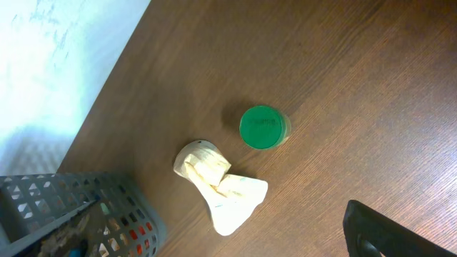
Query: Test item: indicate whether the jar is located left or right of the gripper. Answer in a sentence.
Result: Compared with the jaws, the jar is off to the right.
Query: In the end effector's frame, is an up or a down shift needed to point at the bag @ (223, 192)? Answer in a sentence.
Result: For pointing at the bag @ (223, 192), the required vertical shift in the gripper's own frame is down.
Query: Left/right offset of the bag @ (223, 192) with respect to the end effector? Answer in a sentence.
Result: For the fingers to line up with the bag, the hand should shift 0.3 inches to the left.
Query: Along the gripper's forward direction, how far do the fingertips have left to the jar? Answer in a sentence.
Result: In the gripper's forward direction, the gap from the tips to the jar measures 9.5 inches.
